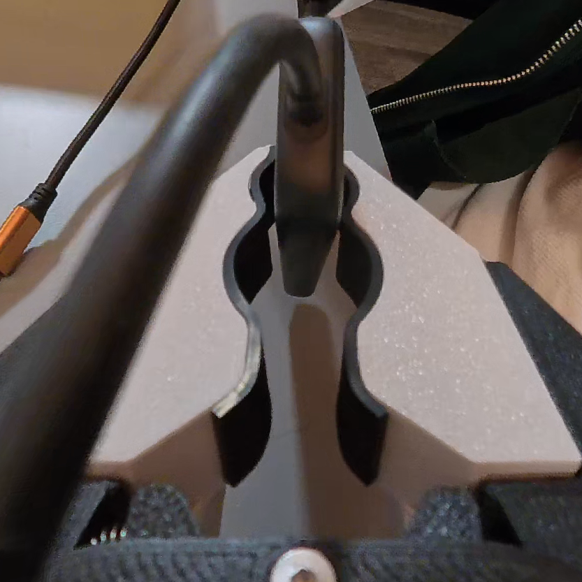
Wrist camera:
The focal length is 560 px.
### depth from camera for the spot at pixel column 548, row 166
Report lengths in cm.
31.8 centimeters

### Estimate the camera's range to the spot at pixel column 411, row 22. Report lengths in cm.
174.8 centimeters

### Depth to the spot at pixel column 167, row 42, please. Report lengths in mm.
276 millimeters

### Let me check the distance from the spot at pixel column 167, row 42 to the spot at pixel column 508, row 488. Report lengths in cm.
27.3 centimeters

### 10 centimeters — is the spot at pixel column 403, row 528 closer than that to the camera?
No

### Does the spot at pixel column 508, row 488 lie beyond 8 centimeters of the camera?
No

